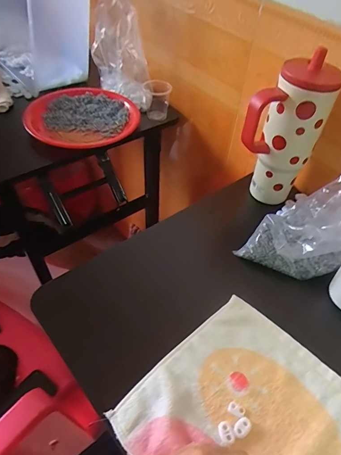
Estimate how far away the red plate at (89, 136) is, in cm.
70.2
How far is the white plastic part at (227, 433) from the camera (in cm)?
33.9
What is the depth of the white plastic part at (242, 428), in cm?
34.4
